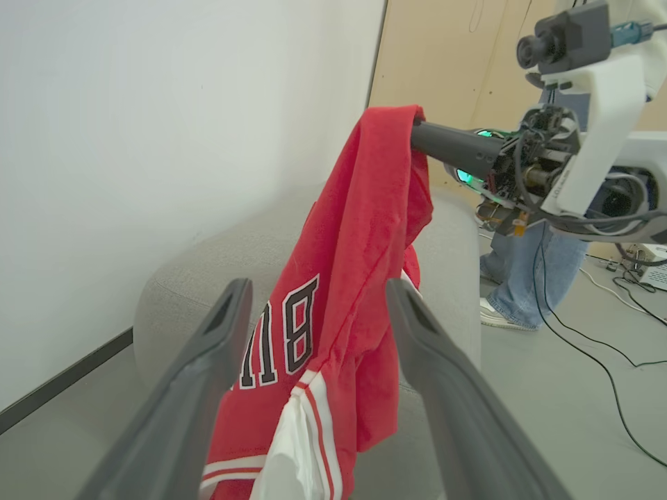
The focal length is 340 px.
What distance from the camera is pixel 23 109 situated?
1.763 ft

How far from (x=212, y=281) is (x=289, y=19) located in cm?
103.1

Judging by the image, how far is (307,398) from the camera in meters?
0.209

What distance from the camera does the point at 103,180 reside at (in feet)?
2.318

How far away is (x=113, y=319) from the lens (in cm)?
83.1

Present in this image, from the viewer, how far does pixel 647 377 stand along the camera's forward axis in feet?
3.773

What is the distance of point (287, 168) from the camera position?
1.455 m

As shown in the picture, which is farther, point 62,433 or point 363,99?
point 363,99

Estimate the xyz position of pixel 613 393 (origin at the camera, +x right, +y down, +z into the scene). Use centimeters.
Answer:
(90.5, 46.2, 104.3)

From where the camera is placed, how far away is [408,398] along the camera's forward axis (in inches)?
17.63

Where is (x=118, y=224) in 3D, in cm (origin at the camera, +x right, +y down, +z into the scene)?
(-50.1, -6.0, 77.2)

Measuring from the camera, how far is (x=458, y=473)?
2.39 inches

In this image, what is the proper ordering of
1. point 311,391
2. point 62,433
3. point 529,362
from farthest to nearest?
point 529,362
point 62,433
point 311,391

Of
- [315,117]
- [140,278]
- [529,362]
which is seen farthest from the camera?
[315,117]

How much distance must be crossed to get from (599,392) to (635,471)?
292 mm

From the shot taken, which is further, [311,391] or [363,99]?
[363,99]

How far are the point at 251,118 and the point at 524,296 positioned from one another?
1156mm

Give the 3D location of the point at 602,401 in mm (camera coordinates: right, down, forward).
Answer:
(833, 466, 1000)

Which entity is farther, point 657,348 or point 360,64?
point 360,64

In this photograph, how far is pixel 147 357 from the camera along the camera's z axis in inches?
23.45

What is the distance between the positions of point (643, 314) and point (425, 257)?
1588mm

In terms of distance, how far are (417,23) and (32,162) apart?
2234 mm

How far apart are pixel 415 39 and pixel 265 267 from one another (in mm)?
2134
